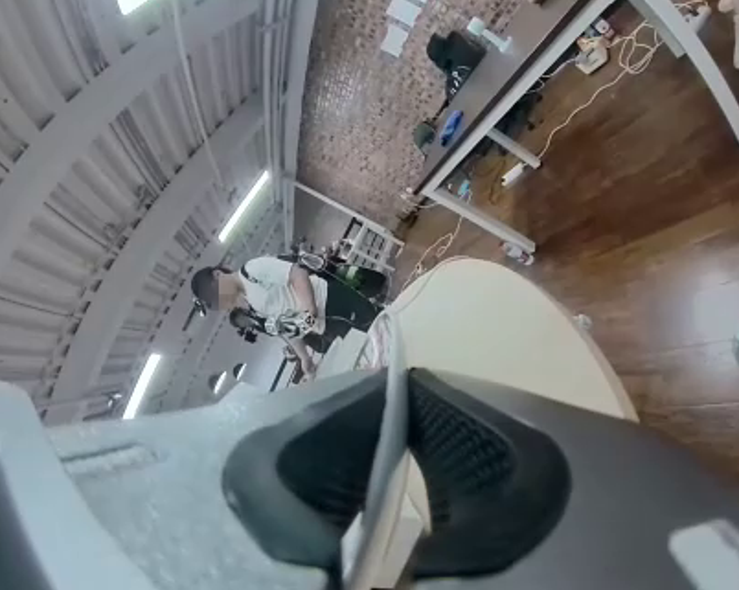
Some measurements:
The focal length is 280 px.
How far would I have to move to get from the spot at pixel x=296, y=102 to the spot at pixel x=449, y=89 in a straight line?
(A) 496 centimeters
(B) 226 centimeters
(B) 226 centimeters
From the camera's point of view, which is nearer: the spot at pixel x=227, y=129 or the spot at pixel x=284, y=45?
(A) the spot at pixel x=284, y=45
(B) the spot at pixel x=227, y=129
(A) the spot at pixel x=284, y=45
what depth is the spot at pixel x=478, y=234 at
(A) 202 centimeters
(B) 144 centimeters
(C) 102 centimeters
(A) 202 centimeters
